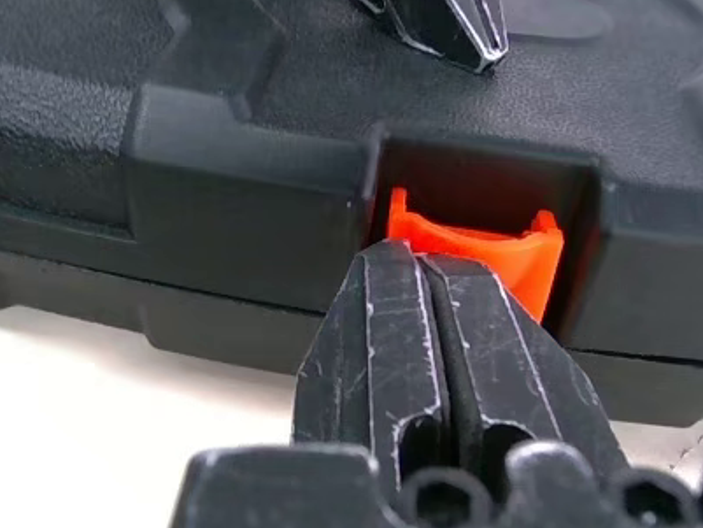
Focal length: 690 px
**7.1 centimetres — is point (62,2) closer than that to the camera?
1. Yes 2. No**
2.

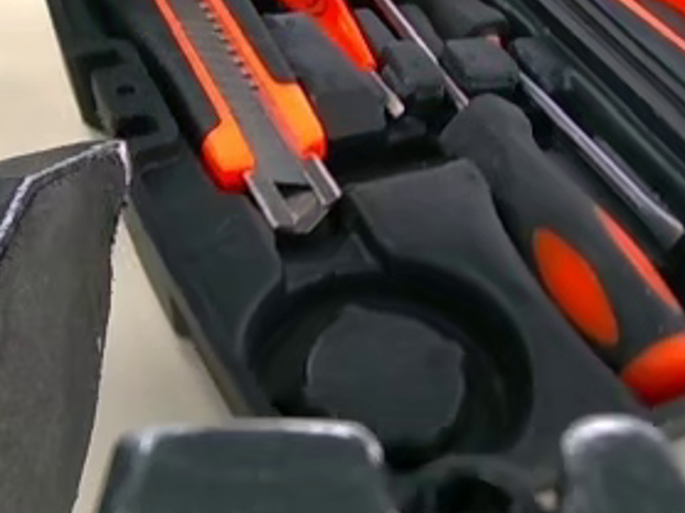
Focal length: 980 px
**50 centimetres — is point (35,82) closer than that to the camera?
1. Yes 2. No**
1.

